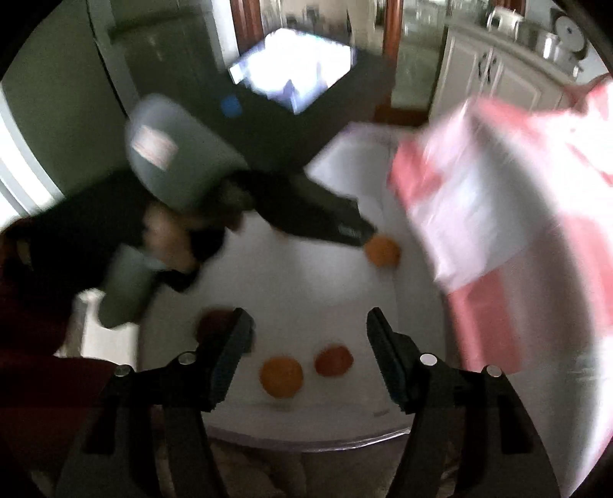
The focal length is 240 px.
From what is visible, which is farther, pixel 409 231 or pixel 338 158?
pixel 338 158

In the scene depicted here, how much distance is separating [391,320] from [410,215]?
15.1 cm

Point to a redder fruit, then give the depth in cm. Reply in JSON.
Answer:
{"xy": [333, 360], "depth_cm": 21.2}

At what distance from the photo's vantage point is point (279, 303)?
252 millimetres

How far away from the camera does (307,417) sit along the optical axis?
0.189 meters

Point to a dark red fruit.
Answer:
(213,326)

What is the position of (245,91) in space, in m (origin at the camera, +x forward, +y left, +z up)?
(0.065, 0.021, 0.056)

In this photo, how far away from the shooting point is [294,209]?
9.3 cm

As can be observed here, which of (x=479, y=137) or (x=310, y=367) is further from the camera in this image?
(x=310, y=367)

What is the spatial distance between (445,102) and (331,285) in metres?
1.253

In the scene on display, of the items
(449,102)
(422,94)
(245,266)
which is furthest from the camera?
(422,94)

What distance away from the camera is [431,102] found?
108.8 centimetres

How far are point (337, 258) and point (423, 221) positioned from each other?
0.163m

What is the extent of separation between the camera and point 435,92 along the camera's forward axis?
951 mm

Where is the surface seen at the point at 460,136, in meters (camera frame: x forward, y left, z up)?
(0.101, -0.087, 0.067)

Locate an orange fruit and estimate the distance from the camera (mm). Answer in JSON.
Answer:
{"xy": [282, 376], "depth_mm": 206}

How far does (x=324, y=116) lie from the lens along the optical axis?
0.072m

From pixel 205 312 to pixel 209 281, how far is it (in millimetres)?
40

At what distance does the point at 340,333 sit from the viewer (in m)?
0.231

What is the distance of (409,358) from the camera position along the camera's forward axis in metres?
0.077
